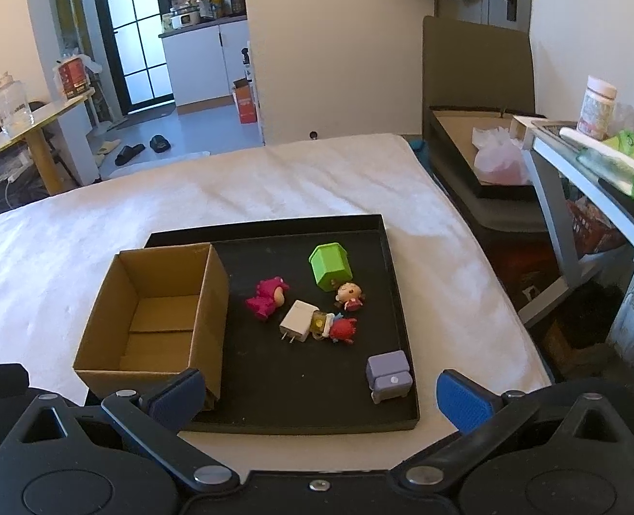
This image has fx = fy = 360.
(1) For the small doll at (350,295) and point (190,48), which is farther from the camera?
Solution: point (190,48)
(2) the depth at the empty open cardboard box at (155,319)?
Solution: 0.479 meters
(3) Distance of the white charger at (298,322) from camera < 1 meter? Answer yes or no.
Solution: yes
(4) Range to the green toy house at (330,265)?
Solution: 0.485 meters
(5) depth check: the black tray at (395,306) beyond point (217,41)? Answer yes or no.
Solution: no
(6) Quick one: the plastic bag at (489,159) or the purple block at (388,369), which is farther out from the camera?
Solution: the plastic bag
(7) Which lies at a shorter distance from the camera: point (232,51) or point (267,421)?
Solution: point (267,421)
